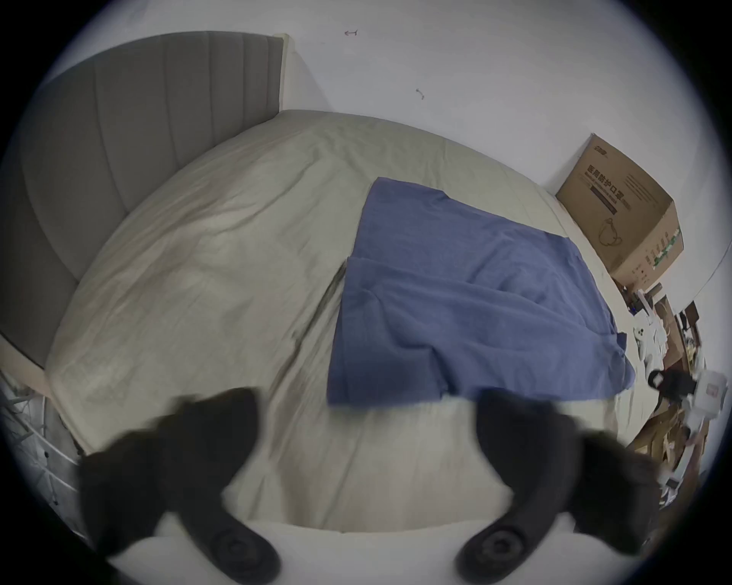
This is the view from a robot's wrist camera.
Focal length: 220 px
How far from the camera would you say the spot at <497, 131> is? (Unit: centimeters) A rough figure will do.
Approximately 68 centimeters.
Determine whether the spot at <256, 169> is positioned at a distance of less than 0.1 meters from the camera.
no
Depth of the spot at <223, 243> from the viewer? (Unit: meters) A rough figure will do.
Depth: 0.21 meters.
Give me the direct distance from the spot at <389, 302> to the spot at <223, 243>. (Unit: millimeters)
My estimate is 200 millimeters.
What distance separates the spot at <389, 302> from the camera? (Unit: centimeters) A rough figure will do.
The depth is 21 centimeters.
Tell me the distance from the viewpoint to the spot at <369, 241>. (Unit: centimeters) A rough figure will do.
Maybe 26 centimeters.
